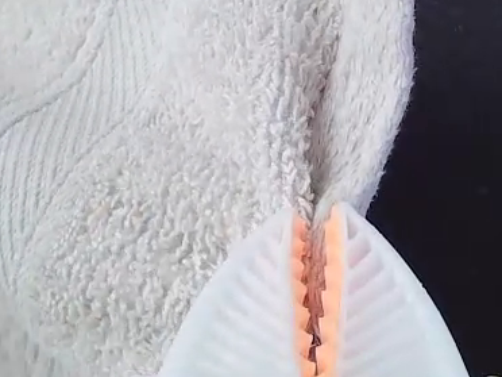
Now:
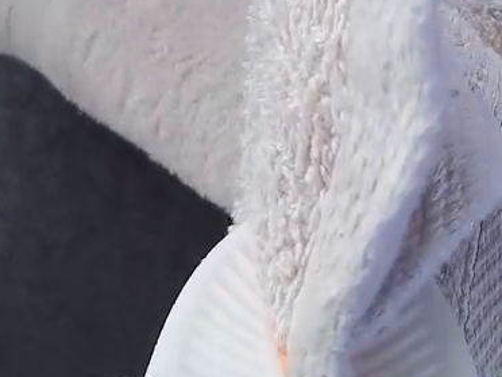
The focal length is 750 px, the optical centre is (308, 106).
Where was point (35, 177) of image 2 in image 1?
out of view
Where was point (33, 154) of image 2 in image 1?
out of view
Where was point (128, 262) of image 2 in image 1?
out of view
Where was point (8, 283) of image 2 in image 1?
out of view
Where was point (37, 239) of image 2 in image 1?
out of view
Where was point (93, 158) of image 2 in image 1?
out of view
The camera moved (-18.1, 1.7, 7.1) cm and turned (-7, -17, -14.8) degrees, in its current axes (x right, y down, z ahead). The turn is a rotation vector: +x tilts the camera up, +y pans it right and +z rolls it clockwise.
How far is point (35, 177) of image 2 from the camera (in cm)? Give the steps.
In image 1: out of view, so can't triangulate
Estimated depth ~ 26.3 cm
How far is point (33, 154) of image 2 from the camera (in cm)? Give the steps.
In image 1: out of view, so can't triangulate
Estimated depth ~ 26.5 cm
